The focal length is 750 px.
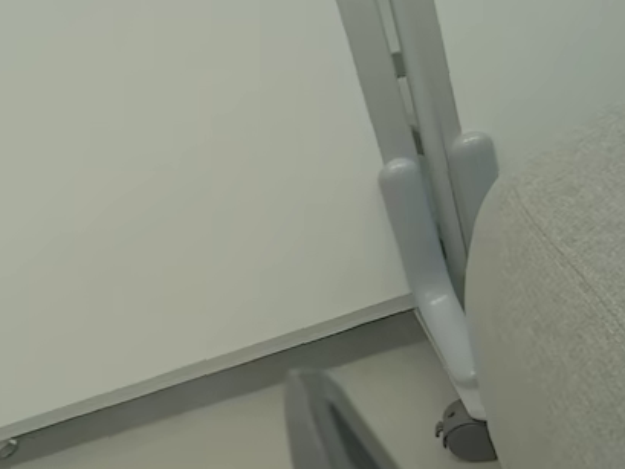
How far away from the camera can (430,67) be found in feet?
2.549

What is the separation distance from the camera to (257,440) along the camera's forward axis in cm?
85.7

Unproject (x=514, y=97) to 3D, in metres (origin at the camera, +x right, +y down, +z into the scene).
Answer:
(0.181, -0.126, 0.802)

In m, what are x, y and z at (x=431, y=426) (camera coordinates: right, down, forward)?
(0.118, 0.197, 0.805)

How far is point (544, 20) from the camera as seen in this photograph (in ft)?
2.544

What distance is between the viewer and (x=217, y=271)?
0.835 m

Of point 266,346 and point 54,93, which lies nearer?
point 54,93

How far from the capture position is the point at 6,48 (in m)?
0.696

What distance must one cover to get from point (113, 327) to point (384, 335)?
324 millimetres

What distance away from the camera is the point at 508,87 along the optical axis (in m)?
0.797

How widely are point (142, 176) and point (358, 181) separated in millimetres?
219

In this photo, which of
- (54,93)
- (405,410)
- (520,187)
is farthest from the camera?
(405,410)

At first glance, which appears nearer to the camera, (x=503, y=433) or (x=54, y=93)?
(x=503, y=433)

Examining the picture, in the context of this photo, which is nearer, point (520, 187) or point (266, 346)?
point (520, 187)

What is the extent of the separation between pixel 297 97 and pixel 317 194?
0.104m

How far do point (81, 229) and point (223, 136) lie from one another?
0.590 ft

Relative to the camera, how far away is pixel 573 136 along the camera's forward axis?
0.518 metres

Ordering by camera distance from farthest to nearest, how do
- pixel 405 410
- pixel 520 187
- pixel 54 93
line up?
pixel 405 410 → pixel 54 93 → pixel 520 187

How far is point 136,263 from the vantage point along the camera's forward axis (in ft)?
2.679

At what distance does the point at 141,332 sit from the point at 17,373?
0.546 ft

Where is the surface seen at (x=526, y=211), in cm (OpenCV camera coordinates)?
(11.9, -1.1, 49.0)

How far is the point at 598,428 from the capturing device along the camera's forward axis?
1.206ft
